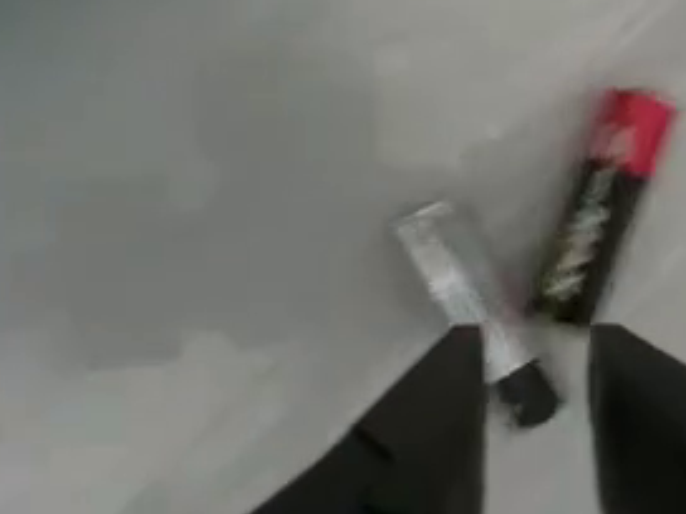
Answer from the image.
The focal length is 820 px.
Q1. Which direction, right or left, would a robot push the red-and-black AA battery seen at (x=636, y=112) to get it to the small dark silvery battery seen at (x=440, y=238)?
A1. left

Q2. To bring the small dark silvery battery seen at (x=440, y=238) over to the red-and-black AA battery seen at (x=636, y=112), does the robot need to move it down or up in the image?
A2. up

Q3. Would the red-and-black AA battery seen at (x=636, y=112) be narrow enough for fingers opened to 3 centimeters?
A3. yes

